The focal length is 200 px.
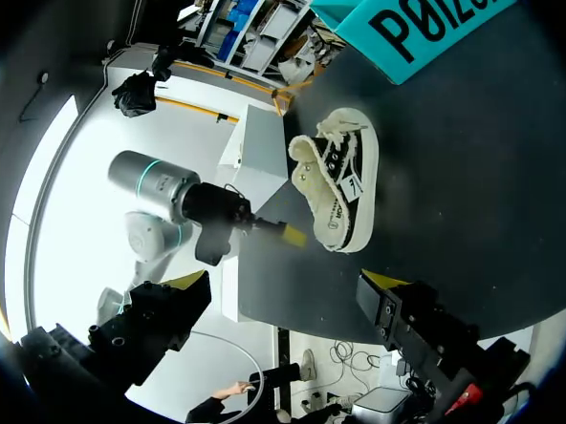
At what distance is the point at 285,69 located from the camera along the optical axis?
6.706 ft

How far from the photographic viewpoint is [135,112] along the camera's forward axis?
3.592 feet

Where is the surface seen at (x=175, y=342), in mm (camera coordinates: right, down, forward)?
(-54, 67, 76)

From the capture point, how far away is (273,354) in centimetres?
148.8

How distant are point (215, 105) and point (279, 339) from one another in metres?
2.435

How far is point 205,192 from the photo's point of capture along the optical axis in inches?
11.11

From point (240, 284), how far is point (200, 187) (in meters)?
0.580

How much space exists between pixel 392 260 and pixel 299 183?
0.610ft

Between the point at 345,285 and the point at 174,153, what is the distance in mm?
1793

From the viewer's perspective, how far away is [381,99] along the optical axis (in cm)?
29.4

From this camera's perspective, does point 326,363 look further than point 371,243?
Yes

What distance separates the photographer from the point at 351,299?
0.294 metres

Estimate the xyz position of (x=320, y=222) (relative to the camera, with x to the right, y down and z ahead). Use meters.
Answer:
(0.060, 0.018, 0.319)

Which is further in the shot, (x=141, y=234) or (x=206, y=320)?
(x=206, y=320)

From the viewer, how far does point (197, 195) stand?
280 mm

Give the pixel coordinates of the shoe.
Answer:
(337, 192)

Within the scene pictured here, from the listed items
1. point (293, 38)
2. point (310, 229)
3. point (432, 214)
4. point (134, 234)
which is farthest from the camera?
point (293, 38)

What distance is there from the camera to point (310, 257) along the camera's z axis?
0.412 metres
